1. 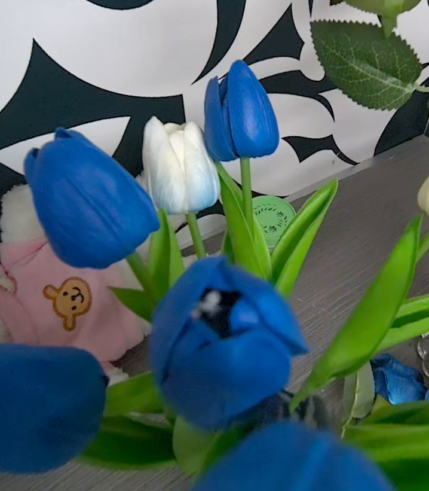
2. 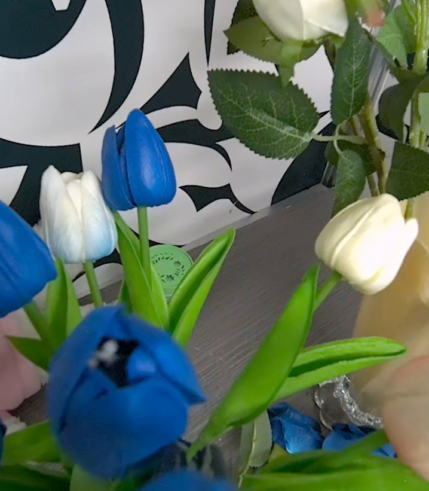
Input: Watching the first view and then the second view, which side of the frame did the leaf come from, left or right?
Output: right
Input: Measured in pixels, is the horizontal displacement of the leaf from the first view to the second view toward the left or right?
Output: left
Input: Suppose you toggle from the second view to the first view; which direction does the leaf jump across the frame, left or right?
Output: right
